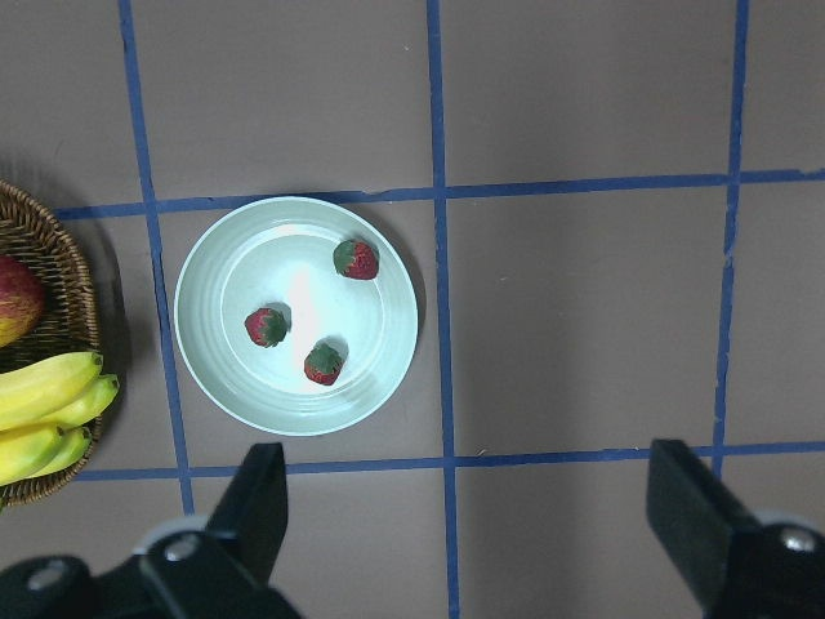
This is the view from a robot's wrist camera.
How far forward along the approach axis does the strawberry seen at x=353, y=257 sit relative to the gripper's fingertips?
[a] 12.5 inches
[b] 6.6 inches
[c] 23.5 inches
[a]

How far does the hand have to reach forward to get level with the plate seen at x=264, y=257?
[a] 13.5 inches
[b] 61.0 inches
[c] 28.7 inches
[a]

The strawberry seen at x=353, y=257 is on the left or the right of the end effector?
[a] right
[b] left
[b]

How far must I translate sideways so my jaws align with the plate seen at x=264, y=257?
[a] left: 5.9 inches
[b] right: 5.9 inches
[a]

